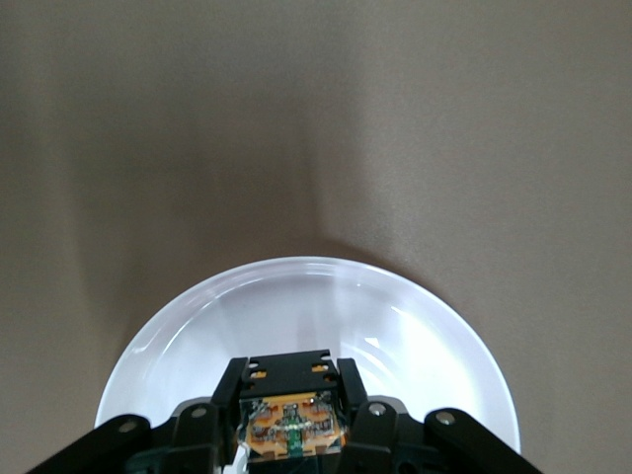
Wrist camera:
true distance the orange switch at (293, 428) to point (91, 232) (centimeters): 12
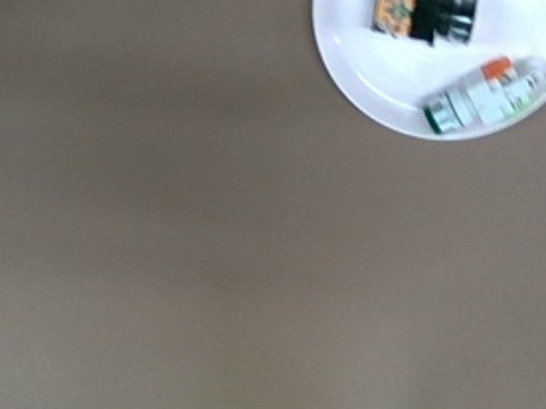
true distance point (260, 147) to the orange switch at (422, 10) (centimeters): 17
